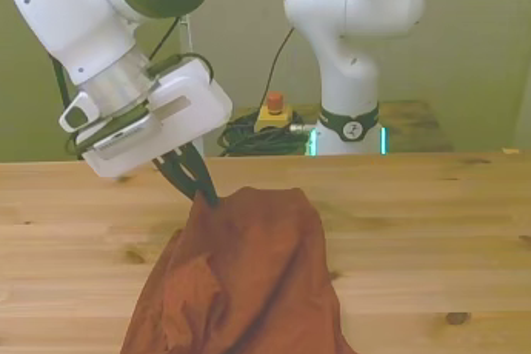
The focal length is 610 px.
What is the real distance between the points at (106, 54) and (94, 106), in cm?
6.4
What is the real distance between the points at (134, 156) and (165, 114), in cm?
7.4
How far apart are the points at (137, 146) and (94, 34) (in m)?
0.147
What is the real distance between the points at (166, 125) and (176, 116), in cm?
1.8
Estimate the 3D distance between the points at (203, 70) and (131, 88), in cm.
8.3
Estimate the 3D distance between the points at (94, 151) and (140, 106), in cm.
10.0
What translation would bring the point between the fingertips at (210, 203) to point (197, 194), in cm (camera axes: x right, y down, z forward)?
-1.5, -1.2, -1.2
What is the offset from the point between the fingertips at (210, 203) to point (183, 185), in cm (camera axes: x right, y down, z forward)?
-3.1, -2.4, -2.4
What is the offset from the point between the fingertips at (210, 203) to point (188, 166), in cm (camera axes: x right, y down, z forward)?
-2.3, -4.6, -4.2
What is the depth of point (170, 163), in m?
0.754
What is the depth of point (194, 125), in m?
0.707
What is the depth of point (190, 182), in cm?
77.6
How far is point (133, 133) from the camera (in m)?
0.728
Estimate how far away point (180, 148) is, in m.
0.738
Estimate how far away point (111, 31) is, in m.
0.661
